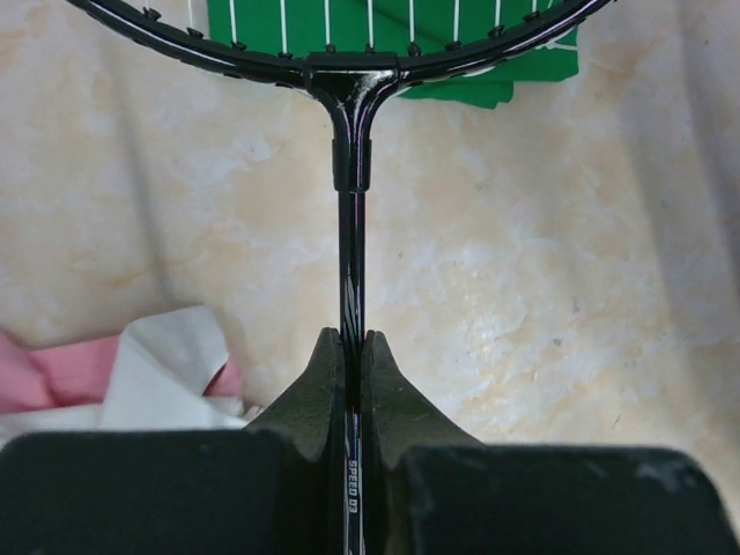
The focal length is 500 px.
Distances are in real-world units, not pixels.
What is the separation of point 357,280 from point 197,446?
9.4 centimetres

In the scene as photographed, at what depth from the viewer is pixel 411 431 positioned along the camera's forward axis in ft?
0.25

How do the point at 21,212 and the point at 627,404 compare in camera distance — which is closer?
the point at 21,212

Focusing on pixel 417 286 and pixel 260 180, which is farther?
pixel 417 286

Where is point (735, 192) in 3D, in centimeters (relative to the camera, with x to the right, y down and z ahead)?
(24.7, -5.7, 34.0)

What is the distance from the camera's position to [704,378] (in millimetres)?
341

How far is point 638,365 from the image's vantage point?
1.085 feet

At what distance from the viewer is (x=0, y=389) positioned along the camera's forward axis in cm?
23.3

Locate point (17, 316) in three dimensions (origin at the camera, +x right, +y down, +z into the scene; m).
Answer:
(-0.186, 0.020, 0.256)

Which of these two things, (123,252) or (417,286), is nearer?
(123,252)

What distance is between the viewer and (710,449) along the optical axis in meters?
0.34

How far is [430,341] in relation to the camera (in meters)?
0.30

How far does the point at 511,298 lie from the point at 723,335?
158 millimetres

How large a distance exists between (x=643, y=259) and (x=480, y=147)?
13.2 cm

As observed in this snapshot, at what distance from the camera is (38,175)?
10.10 inches

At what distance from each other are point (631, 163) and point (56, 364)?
1.178ft

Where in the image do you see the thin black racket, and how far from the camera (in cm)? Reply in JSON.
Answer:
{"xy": [353, 152], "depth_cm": 11.7}

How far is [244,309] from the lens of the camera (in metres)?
0.28
